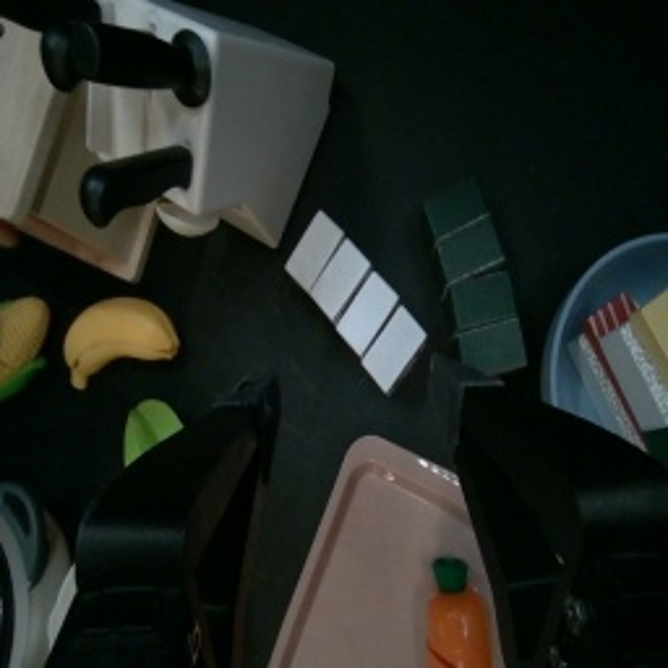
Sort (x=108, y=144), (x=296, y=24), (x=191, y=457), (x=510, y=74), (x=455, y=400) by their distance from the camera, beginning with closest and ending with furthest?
(x=191, y=457), (x=455, y=400), (x=108, y=144), (x=510, y=74), (x=296, y=24)

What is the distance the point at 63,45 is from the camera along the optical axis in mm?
149

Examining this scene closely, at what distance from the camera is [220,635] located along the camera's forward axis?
0.317ft

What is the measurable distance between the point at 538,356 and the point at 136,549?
0.251m

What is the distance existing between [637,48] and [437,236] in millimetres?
174

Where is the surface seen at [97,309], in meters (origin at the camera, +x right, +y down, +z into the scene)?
(-0.170, -0.012, 0.290)

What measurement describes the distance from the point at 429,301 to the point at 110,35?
0.206m

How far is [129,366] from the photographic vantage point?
31.5cm

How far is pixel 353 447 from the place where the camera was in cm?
26.5

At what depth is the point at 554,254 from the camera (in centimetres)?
26.6

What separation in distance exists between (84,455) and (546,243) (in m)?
0.354

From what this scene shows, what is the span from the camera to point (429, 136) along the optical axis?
0.292 m

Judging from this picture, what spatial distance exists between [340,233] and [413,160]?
3.06 inches

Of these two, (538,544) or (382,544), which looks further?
(382,544)

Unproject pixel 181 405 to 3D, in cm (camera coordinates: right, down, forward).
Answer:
(-11.4, 4.1, 30.2)

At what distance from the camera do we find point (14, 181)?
0.225m

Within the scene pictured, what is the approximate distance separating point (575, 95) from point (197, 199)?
0.253m

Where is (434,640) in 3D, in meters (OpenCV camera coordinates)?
(0.055, 0.129, 0.227)

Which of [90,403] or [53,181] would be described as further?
[90,403]

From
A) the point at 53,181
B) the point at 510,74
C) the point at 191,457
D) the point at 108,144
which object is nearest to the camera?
the point at 191,457

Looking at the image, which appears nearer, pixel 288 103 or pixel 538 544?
pixel 538 544

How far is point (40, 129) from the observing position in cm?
22.4

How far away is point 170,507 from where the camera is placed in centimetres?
7.2
